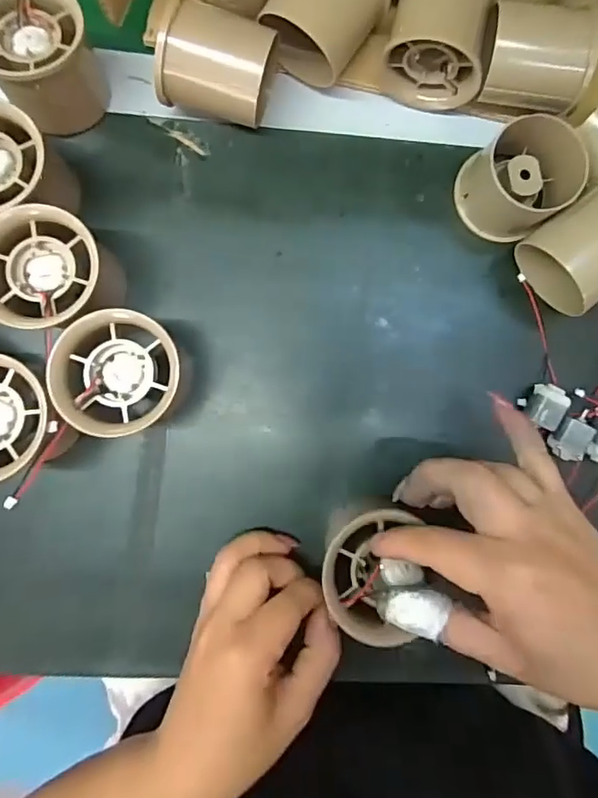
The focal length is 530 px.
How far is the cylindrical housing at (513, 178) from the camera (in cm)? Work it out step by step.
Edge pixels: (460, 221), (579, 136)
Actual size: about 8.0 cm
Size in the image = sqrt((579 - 460)^2 + (221 - 136)^2) = 146 px
Distance from the camera = focal length * actual size / size in the image = 530 * 8.0 / 146 = 29.0 cm
